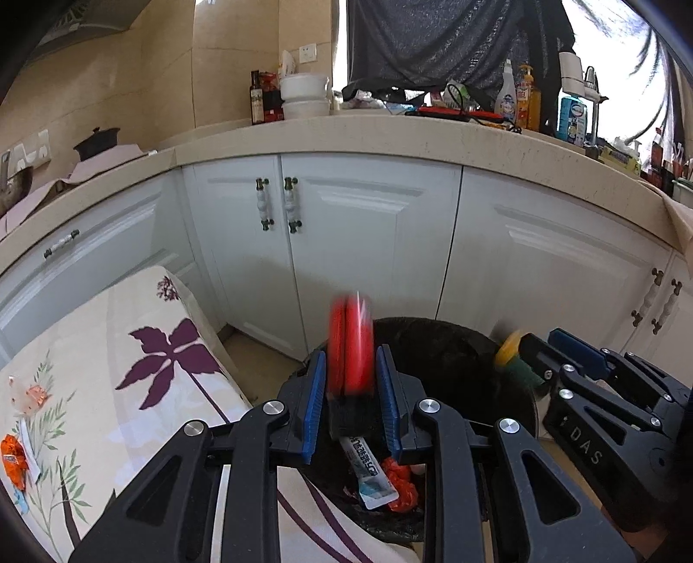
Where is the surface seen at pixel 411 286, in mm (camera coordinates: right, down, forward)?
(115, -9, 497)

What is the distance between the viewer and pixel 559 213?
28.9 centimetres

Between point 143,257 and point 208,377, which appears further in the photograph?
point 143,257

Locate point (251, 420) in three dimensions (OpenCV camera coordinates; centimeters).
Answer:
(-3.0, 4.0, 7.1)

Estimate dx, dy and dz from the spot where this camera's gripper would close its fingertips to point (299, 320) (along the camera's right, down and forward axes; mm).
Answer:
(-141, 47, 595)

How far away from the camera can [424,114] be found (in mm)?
572

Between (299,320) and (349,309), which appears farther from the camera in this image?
(299,320)

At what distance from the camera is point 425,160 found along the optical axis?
354 millimetres

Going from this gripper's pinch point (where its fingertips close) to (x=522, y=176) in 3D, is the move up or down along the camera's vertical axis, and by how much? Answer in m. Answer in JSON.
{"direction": "up", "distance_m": 0.189}

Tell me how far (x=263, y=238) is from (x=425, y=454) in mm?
615

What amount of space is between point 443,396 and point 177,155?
0.854 metres

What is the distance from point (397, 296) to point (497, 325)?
0.680ft

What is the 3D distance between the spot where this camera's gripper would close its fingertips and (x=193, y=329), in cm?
19.0

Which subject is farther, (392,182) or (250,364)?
(250,364)

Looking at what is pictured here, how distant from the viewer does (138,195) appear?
512 mm

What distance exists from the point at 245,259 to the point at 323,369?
0.654m

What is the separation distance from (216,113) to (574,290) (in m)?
1.101

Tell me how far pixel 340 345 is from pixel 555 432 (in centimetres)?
10.2

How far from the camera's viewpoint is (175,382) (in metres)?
0.180

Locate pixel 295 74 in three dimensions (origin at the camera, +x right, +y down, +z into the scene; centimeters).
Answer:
(-19.3, -75.2, 68.2)

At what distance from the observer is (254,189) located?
21.07 inches

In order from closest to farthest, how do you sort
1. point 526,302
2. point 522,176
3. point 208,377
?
point 208,377, point 522,176, point 526,302

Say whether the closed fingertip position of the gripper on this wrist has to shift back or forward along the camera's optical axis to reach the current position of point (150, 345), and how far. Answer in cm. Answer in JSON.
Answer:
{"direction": "forward", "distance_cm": 7.9}

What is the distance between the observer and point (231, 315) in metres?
0.924

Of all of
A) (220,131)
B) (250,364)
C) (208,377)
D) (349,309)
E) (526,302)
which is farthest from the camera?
(250,364)

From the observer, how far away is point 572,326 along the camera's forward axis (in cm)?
36.2

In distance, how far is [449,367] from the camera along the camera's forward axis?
344mm
